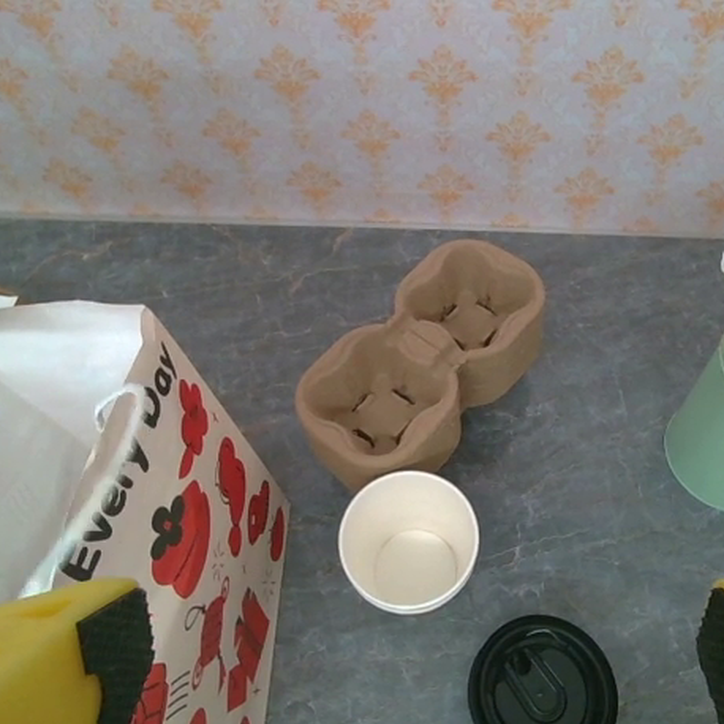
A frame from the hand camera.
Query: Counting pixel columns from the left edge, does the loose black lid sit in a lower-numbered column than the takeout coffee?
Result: No
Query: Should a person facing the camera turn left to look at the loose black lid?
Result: Yes
